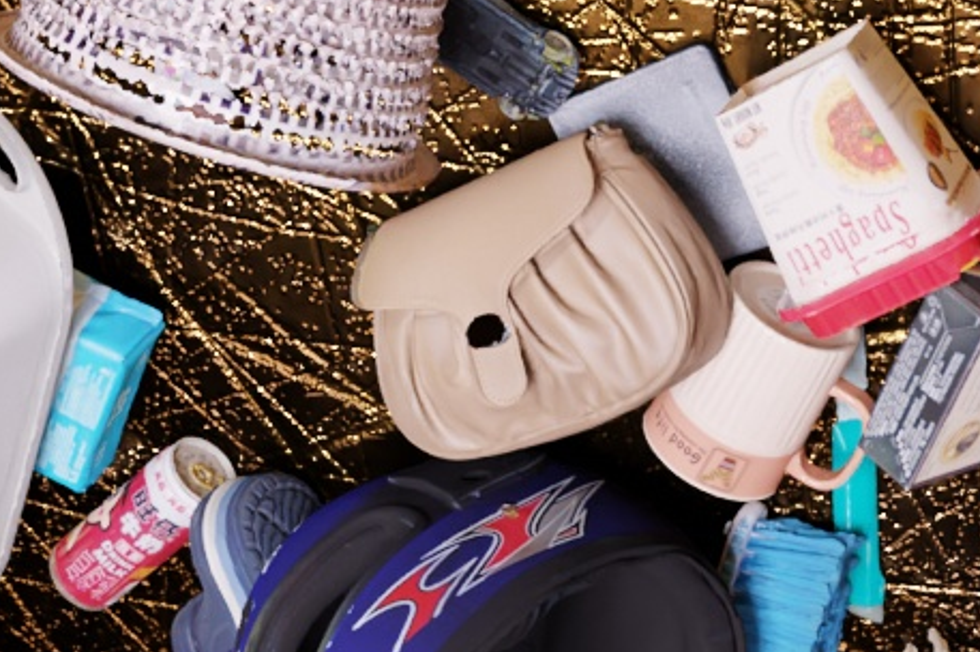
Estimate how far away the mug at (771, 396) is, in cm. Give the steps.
Opposite edges: (779, 271), (662, 464)
True span ≈ 12.2 cm
Span in the image = √((779 - 662)² + (464 - 271)²) = 226 px
Focal length ≈ 1970 px
Depth = focal length · true span / span in the image = 1970 · 12.2 / 226 = 106.3 cm
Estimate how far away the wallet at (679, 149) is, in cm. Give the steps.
Opposite edges: (647, 64), (731, 262)
True span ≈ 11.5 cm
Span in the image = √((731 - 647)² + (262 - 64)²) = 215 px
Depth = focal length · true span / span in the image = 1970 · 11.5 / 215 = 105.4 cm
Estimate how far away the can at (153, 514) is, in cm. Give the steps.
Opposite edges: (61, 595), (223, 451)
True span ≈ 13.5 cm
Span in the image = √((223 - 61)² + (595 - 451)²) = 217 px
Depth = focal length · true span / span in the image = 1970 · 13.5 / 217 = 122.6 cm
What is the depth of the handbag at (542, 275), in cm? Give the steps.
Opposite edges: (379, 389), (707, 236)
True span ≈ 19.2 cm
Span in the image = √((707 - 379)² + (389 - 236)²) = 362 px
Depth = focal length · true span / span in the image = 1970 · 19.2 / 362 = 104.5 cm
